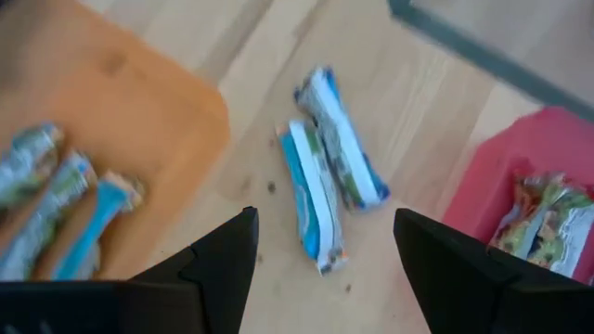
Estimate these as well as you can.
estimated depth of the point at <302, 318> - 10 inches
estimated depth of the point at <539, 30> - 12 inches
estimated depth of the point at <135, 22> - 12 inches
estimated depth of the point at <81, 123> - 11 inches
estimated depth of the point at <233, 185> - 11 inches
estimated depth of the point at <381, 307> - 10 inches
